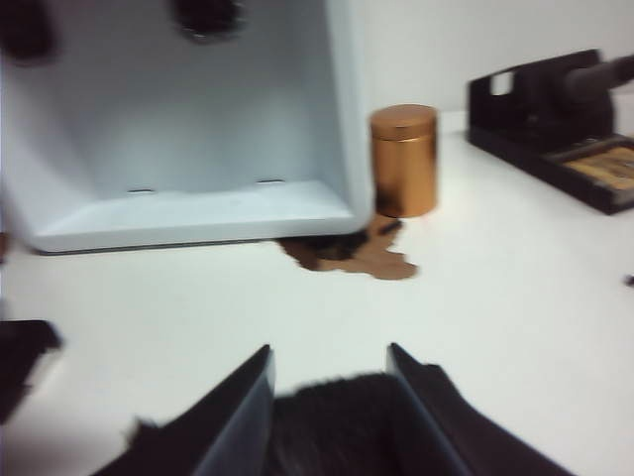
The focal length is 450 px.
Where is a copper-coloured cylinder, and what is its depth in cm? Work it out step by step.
Position in the image: (403, 129)
Opposite edges: (403, 105), (403, 216)
Apparent size = 216 - 105 = 111 px
Physical size ≈ 7.4 cm
Depth = focal length * physical size / apparent size = 450 * 7.4 / 111 = 30.0 cm
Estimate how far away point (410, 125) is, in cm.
27.9
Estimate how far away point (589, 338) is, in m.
0.20
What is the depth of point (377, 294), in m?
0.25
